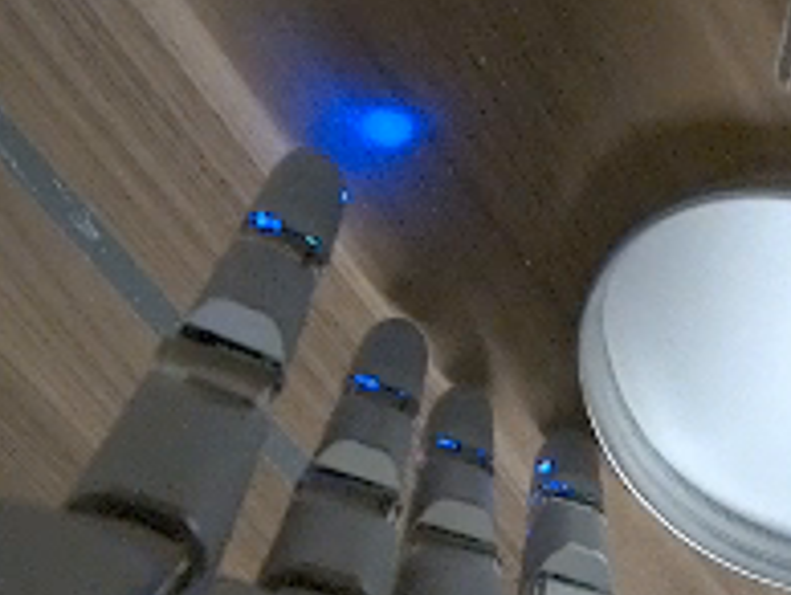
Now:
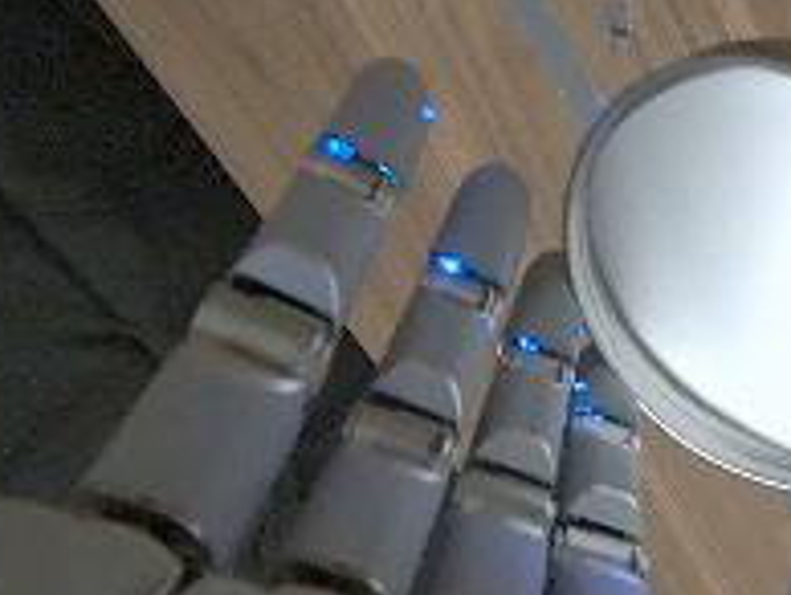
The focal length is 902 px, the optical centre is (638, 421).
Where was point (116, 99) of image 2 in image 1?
out of view
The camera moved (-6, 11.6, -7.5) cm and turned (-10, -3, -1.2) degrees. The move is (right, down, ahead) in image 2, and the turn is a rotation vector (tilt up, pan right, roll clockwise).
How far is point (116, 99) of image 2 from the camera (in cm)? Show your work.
In image 1: out of view, so can't triangulate
Estimated depth ≈ 54.5 cm
